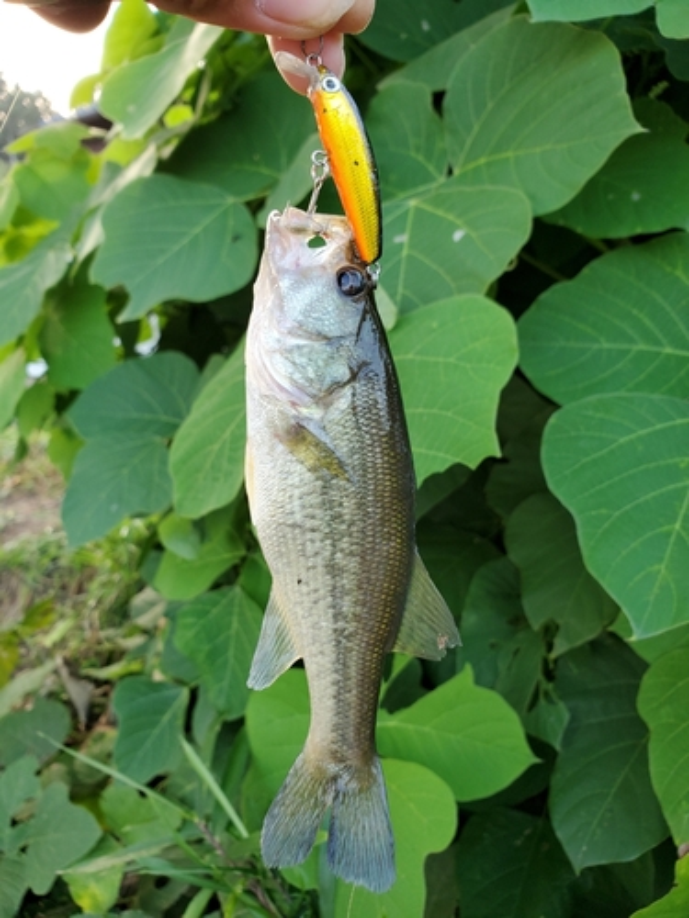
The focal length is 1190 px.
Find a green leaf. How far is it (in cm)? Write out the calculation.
Pixel: (603, 761)
Opposite edges: (598, 641), (607, 862)
Size in pixels = sqrt((607 - 598)**2 + (862 - 641)**2) = 221 px
Actual size ~ 7.9 cm
Distance from the camera = focal length * actual size / size in pixels = 1190 * 7.9 / 221 = 42.5 cm
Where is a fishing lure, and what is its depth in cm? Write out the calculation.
Pixel: (344, 151)
Opposite edges: (311, 54), (379, 256)
Size in pixels = sqrt((379 - 311)**2 + (256 - 54)**2) = 213 px
Actual size ~ 4.9 cm
Distance from the camera = focal length * actual size / size in pixels = 1190 * 4.9 / 213 = 27.4 cm
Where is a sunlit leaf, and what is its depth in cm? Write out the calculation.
Pixel: (537, 111)
Opposite edges: (451, 160), (618, 61)
Size in pixels = sqrt((618 - 451)**2 + (160 - 61)**2) = 194 px
Actual size ~ 6.5 cm
Distance from the camera = focal length * actual size / size in pixels = 1190 * 6.5 / 194 = 39.9 cm
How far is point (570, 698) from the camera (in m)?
0.436
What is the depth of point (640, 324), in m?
0.397
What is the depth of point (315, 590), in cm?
30.6
